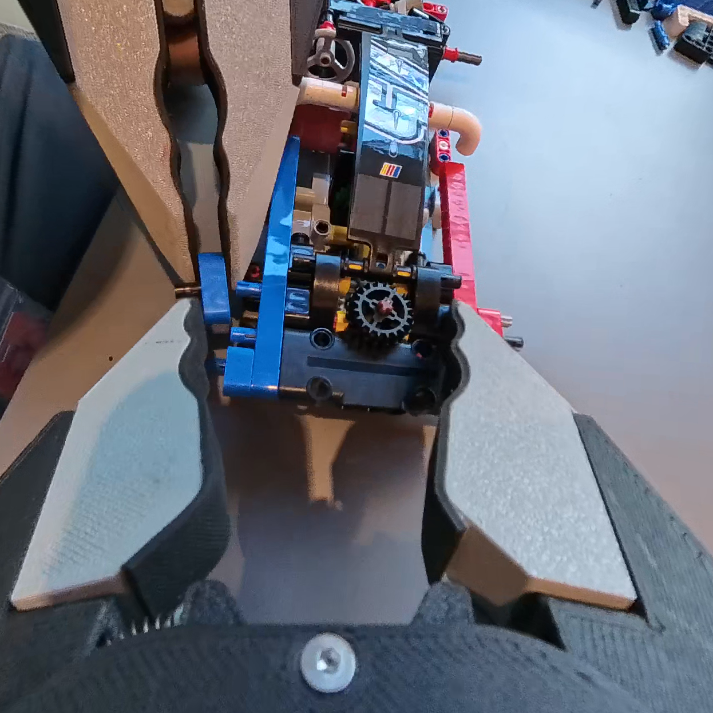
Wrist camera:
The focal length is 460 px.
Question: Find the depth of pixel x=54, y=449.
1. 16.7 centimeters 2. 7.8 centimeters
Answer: 2. 7.8 centimeters

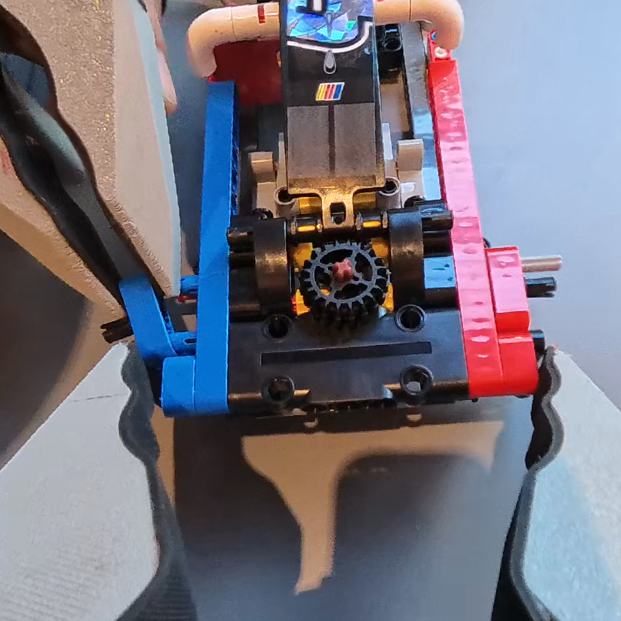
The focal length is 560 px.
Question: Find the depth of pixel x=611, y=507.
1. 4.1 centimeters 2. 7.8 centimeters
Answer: 2. 7.8 centimeters

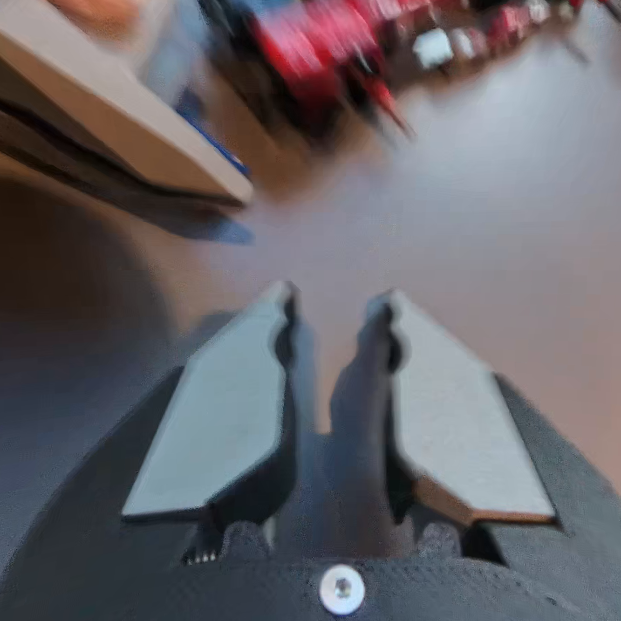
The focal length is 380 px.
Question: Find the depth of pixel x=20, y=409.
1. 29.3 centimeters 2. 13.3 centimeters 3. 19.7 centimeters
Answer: 2. 13.3 centimeters

